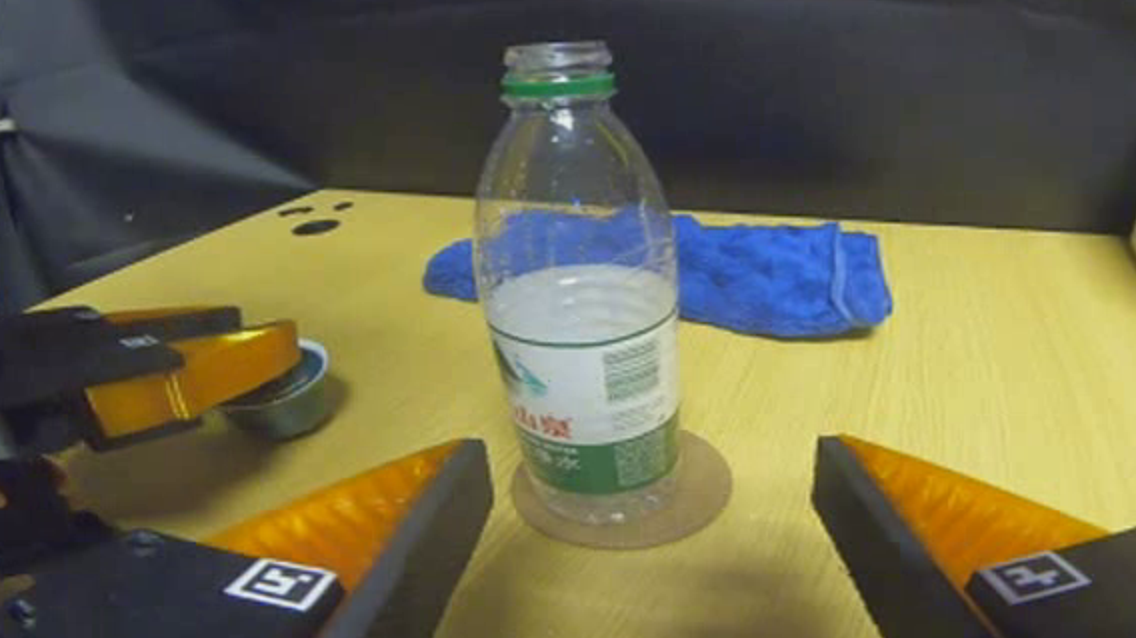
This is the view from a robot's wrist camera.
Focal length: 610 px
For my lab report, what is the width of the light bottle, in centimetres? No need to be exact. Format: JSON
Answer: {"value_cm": 6}
